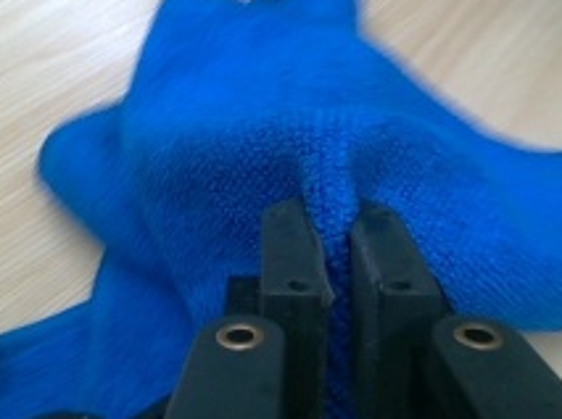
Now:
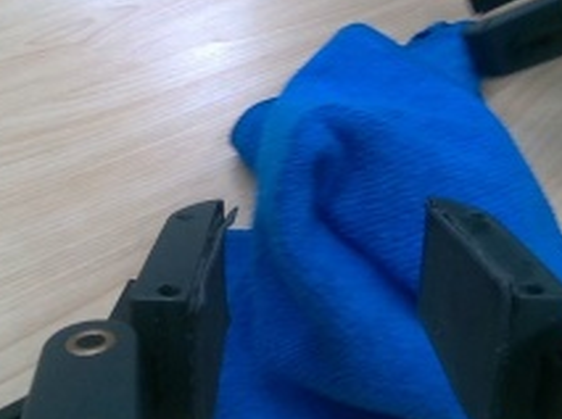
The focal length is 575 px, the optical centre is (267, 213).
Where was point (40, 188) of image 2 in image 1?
out of view
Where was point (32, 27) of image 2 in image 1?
out of view
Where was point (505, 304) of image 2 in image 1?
on the gripper
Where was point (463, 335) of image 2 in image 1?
on the gripper
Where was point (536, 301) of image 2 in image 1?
on the gripper
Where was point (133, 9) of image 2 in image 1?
out of view
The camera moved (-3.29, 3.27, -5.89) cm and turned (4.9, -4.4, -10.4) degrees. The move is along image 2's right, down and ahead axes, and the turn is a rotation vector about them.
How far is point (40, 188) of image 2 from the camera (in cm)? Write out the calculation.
Match in image 1: out of view, so can't triangulate
Depth by eye: about 21.9 cm
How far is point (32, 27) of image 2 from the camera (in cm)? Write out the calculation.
Match in image 1: out of view, so can't triangulate
Depth by eye: about 28.8 cm
